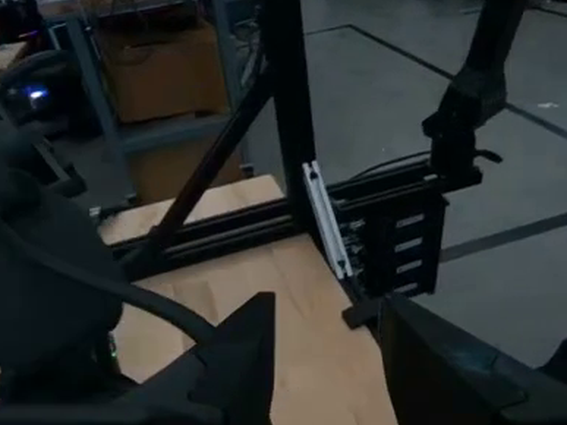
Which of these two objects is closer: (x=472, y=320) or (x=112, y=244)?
(x=112, y=244)

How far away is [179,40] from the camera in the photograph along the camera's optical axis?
2192mm

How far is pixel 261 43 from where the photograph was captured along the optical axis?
0.539 metres

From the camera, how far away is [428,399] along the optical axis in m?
0.078

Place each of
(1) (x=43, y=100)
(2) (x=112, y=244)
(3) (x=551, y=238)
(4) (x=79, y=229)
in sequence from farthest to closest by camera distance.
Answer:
(1) (x=43, y=100) > (3) (x=551, y=238) > (2) (x=112, y=244) > (4) (x=79, y=229)

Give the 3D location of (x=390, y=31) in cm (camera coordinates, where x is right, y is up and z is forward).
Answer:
(103.0, 173.5, 462.2)

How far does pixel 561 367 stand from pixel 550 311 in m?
1.146

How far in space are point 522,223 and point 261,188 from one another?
66.22 inches

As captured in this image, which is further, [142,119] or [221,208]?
[142,119]

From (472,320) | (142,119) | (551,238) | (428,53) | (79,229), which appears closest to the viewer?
(79,229)

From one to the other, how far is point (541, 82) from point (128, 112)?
2.770 m

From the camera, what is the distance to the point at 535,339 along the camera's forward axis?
1.550 metres

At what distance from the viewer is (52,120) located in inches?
124.68

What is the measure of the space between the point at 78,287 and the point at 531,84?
3710mm

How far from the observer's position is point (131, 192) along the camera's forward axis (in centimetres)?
248.7

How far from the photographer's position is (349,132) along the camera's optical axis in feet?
9.686

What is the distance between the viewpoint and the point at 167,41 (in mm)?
2179

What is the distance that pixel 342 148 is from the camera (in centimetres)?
280.1

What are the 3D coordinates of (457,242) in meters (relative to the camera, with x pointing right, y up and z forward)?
(0.749, -0.130, 2.020)

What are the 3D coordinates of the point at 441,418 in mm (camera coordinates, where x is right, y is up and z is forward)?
(25, -33, 73)

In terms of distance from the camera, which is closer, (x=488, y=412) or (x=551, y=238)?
(x=488, y=412)

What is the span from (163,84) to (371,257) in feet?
5.829

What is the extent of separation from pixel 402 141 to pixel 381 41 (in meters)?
2.003
